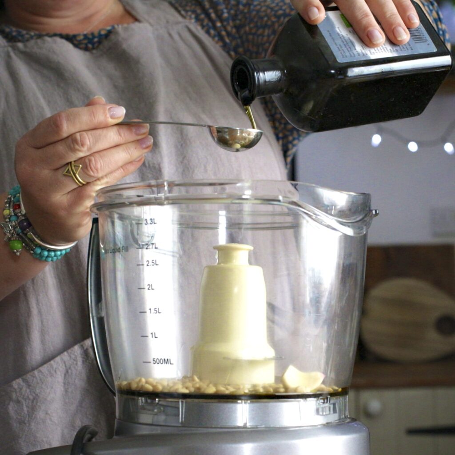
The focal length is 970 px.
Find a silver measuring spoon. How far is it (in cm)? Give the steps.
Position in the image: (216, 133)
Opposite edges: (120, 121), (258, 140)
Size in the image = sqrt((258 - 120)^2 + (140 - 121)^2) = 139 px
Physical size ≈ 10.9 cm
Distance from the camera = focal length * physical size / size in the image = 970 * 10.9 / 139 = 76.1 cm
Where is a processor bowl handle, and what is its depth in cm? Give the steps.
Position in the image: (97, 306)
Opposite edges: (93, 218), (114, 394)
Size in the image = sqrt((114 - 93)^2 + (394 - 218)^2) = 177 px
Physical size ≈ 13.5 cm
Distance from the camera = focal length * physical size / size in the image = 970 * 13.5 / 177 = 74.0 cm
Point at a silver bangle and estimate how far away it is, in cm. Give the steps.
Position in the image: (39, 240)
Opposite edges: (19, 197), (61, 250)
Size in the image = sqrt((61 - 19)^2 + (250 - 197)^2) = 68 px
Physical size ≈ 5.3 cm
Distance from the camera = focal length * physical size / size in the image = 970 * 5.3 / 68 = 75.6 cm
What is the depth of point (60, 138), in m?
0.692
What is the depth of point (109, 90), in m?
0.915
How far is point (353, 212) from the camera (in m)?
0.677
